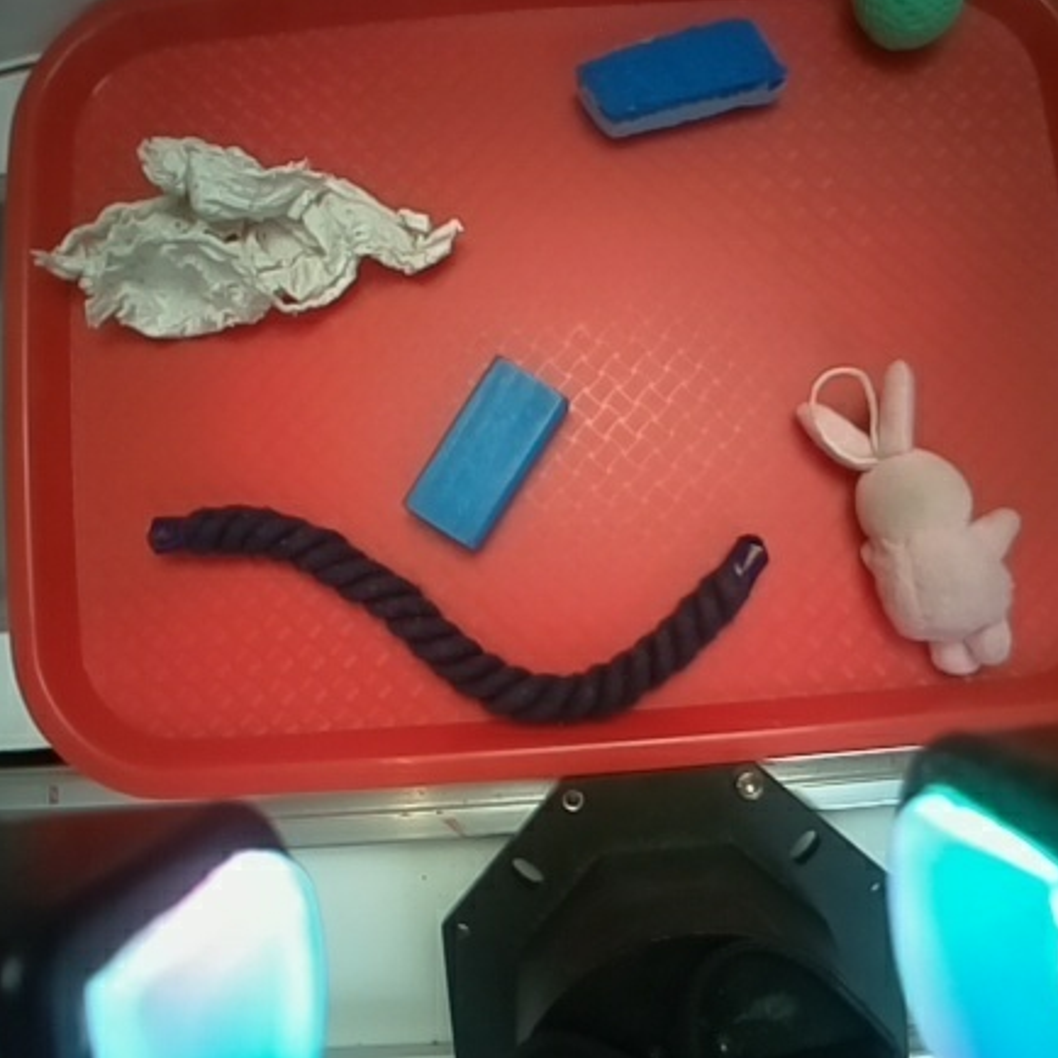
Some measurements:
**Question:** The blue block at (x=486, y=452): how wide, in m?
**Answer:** 0.029

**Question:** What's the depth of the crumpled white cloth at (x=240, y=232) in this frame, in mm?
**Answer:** 280

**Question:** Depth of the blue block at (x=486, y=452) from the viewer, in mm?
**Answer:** 274

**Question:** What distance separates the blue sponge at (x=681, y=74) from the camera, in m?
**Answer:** 0.278

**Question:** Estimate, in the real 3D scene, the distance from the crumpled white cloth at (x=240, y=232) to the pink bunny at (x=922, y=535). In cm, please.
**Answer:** 25.9

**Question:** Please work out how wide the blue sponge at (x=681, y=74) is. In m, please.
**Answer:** 0.032

